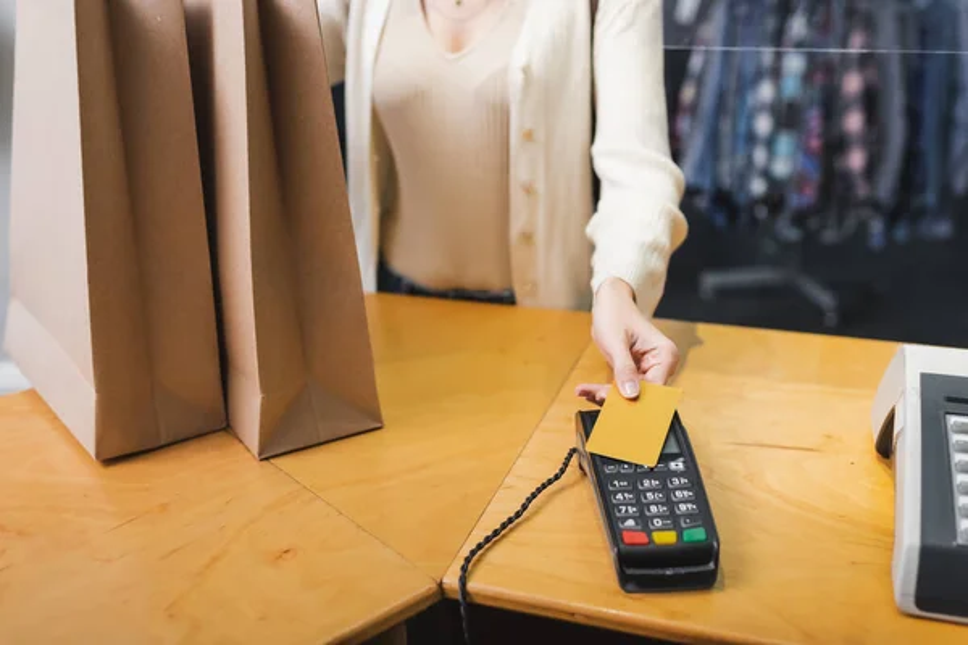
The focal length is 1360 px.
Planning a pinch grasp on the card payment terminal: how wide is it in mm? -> 82 mm
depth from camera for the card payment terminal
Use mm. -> 1029 mm
